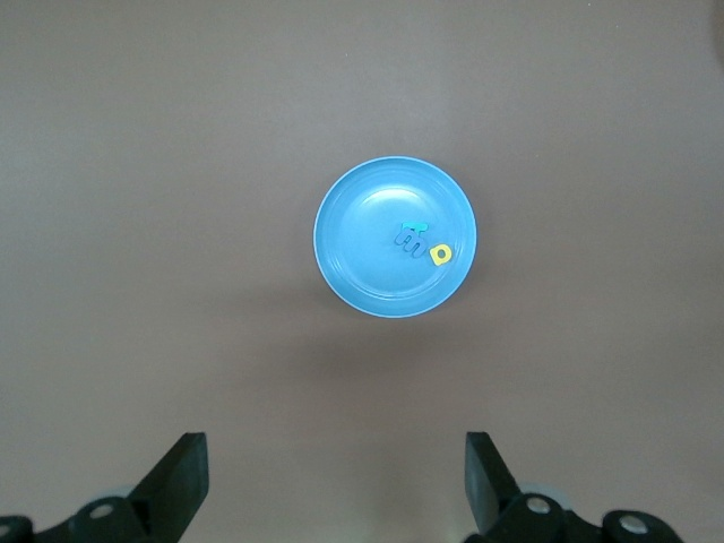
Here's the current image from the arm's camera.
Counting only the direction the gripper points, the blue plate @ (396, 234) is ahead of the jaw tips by 393 mm.
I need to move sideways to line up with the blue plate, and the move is 48 mm to the right.
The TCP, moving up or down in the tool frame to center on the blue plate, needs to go 80 mm up.
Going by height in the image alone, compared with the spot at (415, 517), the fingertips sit higher.
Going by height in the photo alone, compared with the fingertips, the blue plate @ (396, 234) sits higher.
